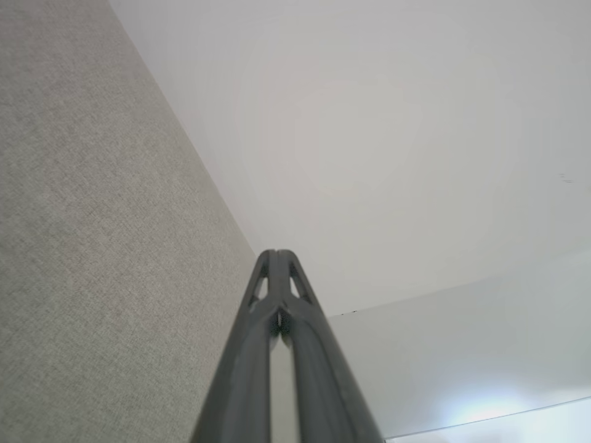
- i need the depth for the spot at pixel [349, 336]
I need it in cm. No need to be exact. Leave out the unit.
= 97
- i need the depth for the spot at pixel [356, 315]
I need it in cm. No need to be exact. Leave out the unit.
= 91
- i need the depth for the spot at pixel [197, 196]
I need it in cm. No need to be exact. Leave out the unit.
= 36
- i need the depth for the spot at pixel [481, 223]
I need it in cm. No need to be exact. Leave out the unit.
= 68
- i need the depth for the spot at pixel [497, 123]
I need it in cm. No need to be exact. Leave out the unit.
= 54
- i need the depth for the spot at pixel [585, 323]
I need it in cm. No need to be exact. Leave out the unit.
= 86
